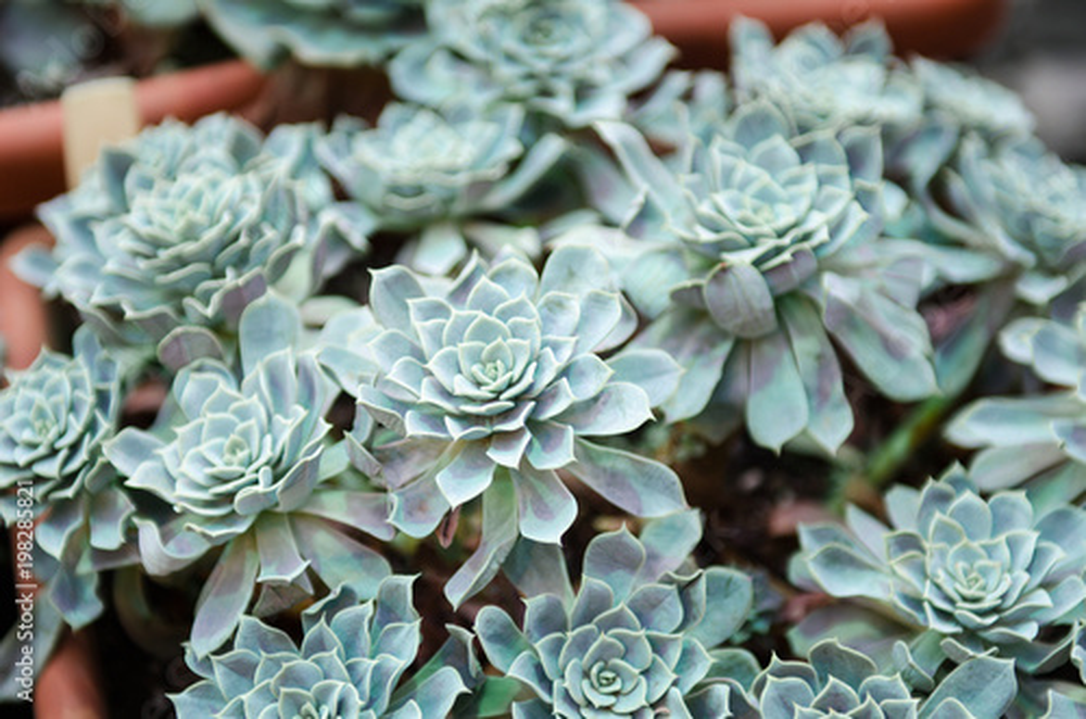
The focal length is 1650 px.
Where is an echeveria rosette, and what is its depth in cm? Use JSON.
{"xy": [250, 478], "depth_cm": 47.9}
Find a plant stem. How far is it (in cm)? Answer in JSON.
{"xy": [893, 450], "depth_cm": 59.7}
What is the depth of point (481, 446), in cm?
48.1
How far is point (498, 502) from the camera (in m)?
0.488
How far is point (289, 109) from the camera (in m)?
0.665
